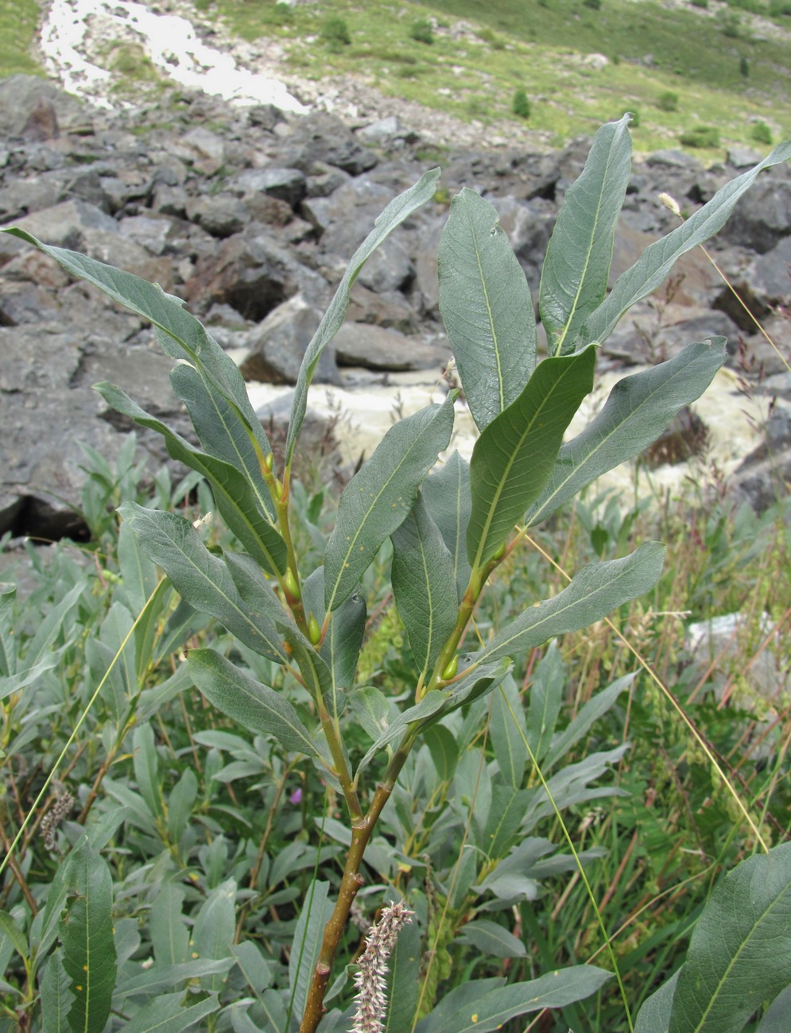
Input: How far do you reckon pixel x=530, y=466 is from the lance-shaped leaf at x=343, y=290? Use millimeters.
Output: 64
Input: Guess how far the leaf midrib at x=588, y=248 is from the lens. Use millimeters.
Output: 324
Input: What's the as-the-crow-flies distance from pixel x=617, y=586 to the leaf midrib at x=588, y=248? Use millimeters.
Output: 86
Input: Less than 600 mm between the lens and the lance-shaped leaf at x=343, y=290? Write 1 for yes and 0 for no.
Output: 1
